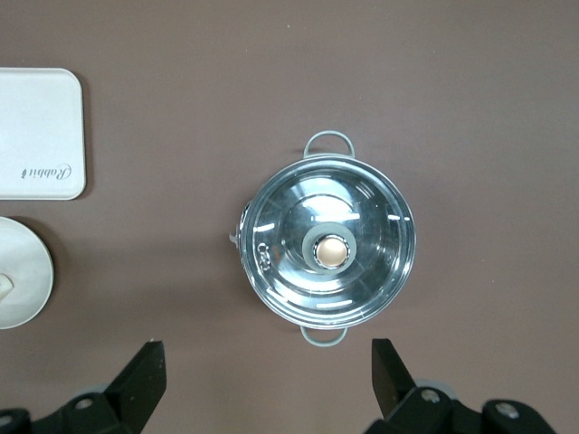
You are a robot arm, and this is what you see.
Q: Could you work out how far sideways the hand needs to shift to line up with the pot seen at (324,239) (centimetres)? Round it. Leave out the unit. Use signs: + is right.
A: 5
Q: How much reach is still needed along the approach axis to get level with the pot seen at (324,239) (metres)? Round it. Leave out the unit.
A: 0.27
